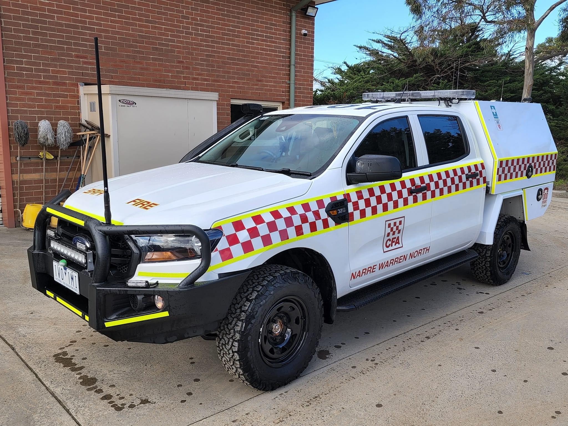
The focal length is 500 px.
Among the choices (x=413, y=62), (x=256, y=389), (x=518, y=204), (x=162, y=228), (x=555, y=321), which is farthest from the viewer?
(x=413, y=62)

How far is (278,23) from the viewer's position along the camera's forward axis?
955cm

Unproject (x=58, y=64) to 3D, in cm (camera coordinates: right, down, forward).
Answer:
(-320, -211, 715)

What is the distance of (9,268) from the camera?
5.33 metres

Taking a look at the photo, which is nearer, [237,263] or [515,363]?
[237,263]

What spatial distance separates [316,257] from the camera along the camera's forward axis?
10.9 ft

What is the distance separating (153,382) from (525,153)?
426 cm

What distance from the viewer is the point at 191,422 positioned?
2799 millimetres

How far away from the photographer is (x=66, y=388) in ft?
10.2

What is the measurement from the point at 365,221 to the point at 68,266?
1.96 m

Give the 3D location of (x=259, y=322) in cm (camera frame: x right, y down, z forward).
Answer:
(-14, 63, 288)

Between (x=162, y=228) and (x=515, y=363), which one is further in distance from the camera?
(x=515, y=363)

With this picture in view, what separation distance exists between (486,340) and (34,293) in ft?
13.0

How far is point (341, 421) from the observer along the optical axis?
284 centimetres

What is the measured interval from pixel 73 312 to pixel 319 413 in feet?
5.15

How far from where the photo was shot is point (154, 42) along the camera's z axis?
316 inches

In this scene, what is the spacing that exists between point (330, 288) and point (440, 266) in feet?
4.84

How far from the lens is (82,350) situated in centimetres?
362

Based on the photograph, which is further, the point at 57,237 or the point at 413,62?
the point at 413,62

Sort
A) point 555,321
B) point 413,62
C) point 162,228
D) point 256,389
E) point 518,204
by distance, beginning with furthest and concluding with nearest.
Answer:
point 413,62, point 518,204, point 555,321, point 256,389, point 162,228

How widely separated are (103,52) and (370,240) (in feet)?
18.9

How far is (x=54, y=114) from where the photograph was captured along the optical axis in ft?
23.6

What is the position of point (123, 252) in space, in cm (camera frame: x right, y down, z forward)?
(-89, 22, 279)
